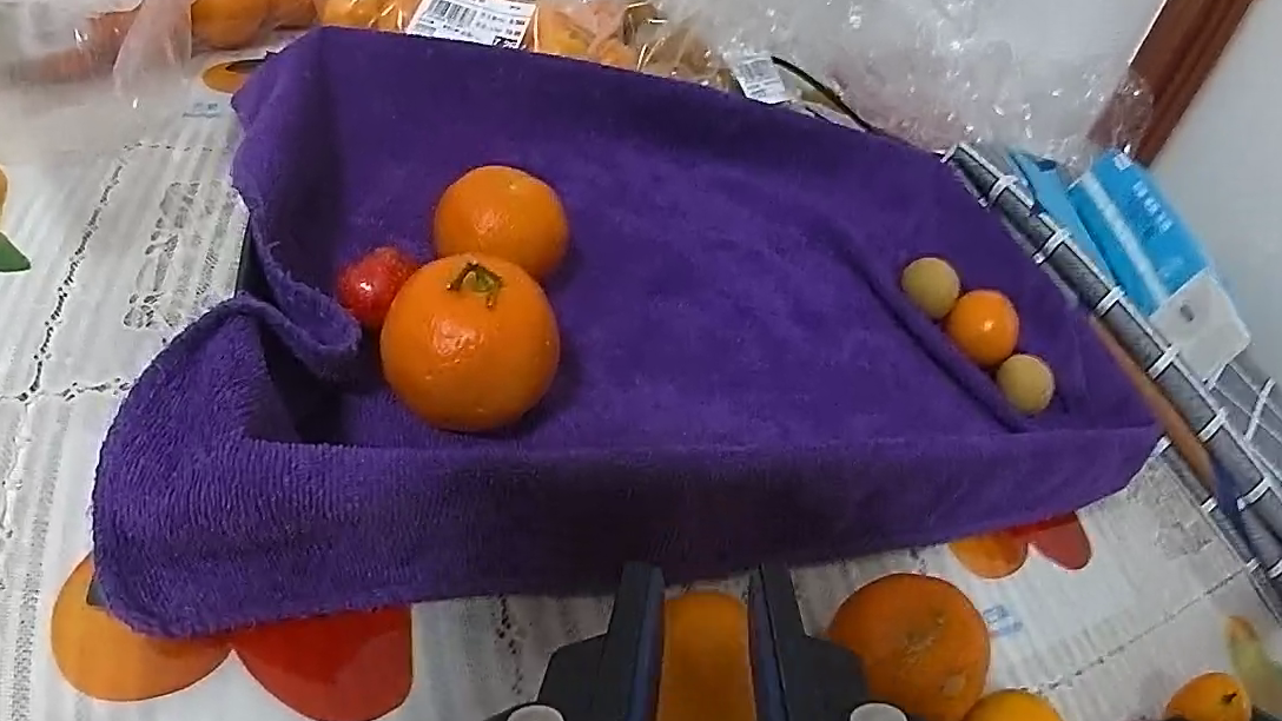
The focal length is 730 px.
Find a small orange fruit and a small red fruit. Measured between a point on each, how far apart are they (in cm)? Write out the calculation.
Small orange fruit: pixel (473, 339), depth ≈ 15.2 cm
Small red fruit: pixel (368, 286), depth ≈ 16.7 cm
Gap in the image plane ≈ 3.8 cm
Depth gap = 16.7 − 15.2 = 1.5 cm
Total distance = √(gap in the image plane² + depth gap²) = √(3.8² + 1.5²) = 4.1 cm
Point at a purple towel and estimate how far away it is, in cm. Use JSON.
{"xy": [754, 397], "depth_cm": 22.5}
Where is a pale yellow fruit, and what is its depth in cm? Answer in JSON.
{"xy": [931, 280], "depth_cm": 29.5}
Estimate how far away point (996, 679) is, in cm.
19.1
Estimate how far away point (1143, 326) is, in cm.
32.5
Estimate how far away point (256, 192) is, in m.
0.15
